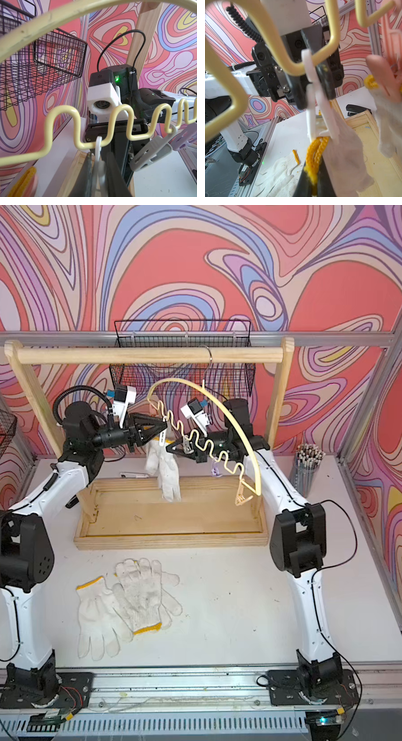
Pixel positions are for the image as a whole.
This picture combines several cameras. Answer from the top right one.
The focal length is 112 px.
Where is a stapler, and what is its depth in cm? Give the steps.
Position in the image: (356, 108)
Endpoints: (346, 110), (367, 108)
Span in pixels = sqrt((367 - 346)**2 + (110 - 108)**2) = 21 px
Actual span ~ 8.6 cm
Distance from the camera = focal length * actual span / span in pixels = 112 * 8.6 / 21 = 45.9 cm
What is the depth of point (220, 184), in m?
0.564
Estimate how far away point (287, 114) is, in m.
0.820
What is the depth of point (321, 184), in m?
0.060
